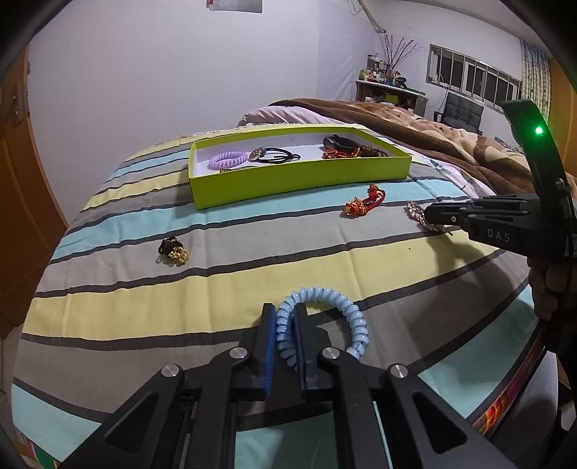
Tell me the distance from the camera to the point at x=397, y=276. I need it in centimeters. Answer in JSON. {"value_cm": 15}
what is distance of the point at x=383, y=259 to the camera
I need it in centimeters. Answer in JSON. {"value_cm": 16}
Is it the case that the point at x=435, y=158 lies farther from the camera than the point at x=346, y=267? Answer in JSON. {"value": true}
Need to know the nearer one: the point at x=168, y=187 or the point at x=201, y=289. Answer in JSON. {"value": "point at x=201, y=289"}
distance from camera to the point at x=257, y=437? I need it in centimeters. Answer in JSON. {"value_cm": 8}
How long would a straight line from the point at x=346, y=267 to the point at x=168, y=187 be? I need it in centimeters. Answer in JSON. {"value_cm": 24}
